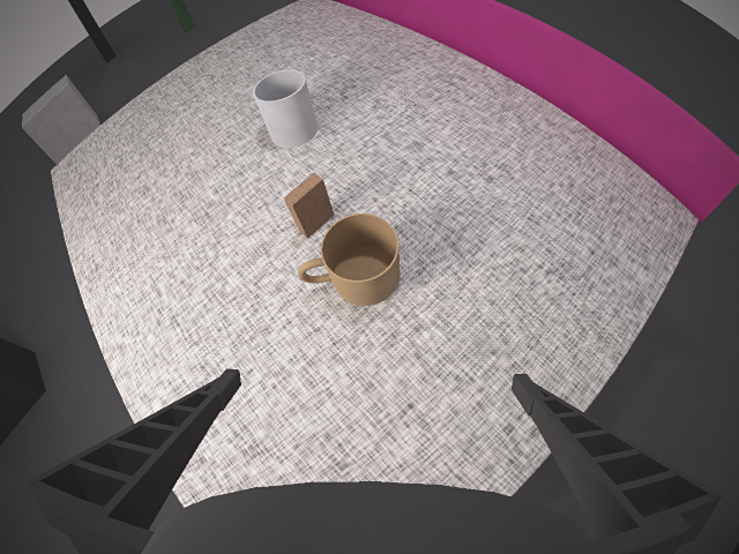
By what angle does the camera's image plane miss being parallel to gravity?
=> about 65 degrees
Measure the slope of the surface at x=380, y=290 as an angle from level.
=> about 90 degrees
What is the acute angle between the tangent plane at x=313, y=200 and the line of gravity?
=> about 0 degrees
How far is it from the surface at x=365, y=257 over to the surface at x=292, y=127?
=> about 10.1 inches
